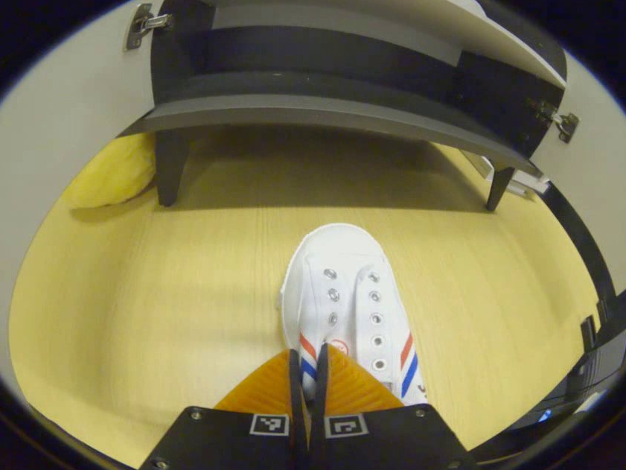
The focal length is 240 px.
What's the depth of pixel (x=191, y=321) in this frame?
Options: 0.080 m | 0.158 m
0.158 m
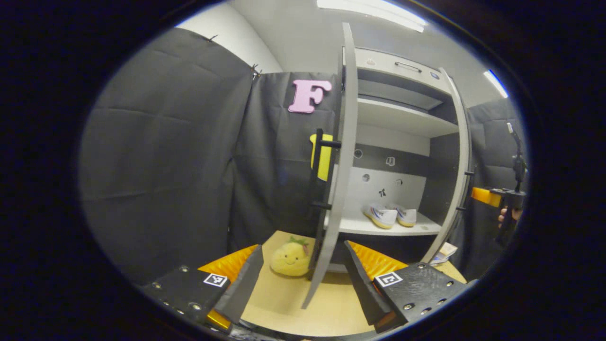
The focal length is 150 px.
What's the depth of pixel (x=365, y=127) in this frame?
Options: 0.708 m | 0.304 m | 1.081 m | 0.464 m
0.708 m
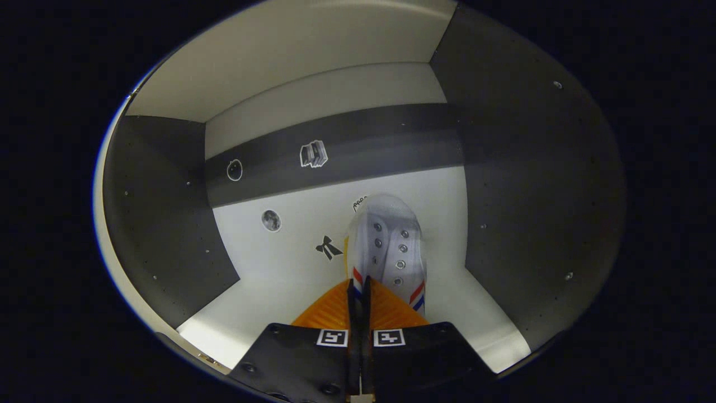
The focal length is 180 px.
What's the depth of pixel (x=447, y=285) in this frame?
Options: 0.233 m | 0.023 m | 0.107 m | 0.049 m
0.233 m
